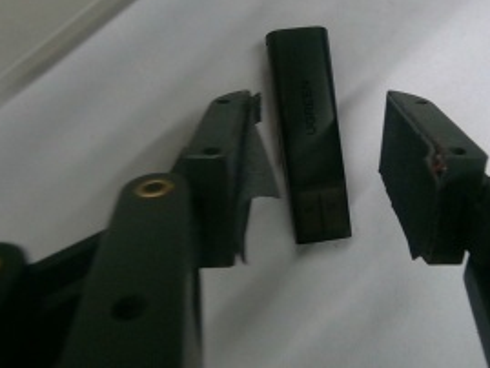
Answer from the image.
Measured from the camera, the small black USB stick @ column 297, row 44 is 11 centimetres away.
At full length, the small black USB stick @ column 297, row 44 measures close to 6 centimetres.
